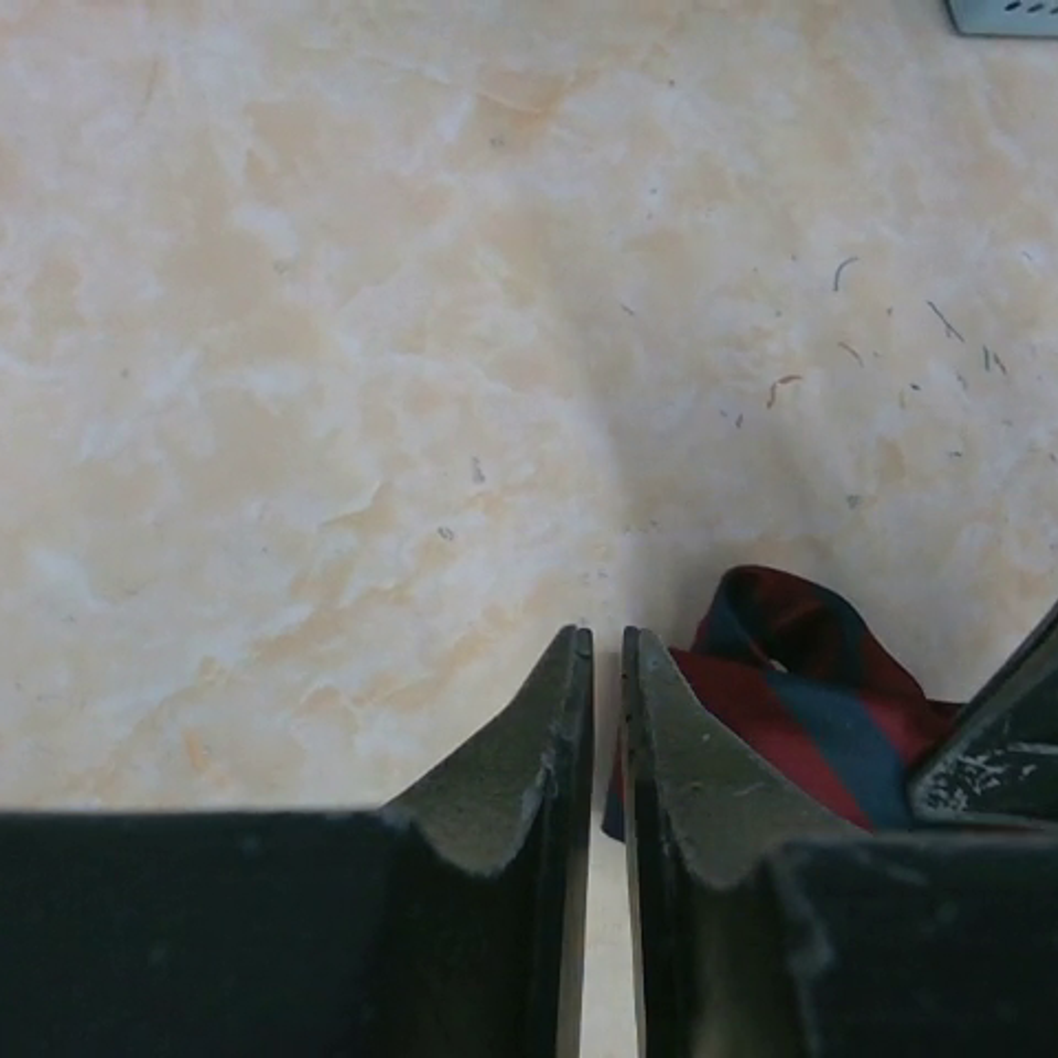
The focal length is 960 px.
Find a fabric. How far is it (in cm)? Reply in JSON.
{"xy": [794, 677], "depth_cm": 29.1}
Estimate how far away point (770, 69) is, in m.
0.423
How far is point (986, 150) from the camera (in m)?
0.457
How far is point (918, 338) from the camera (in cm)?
41.8
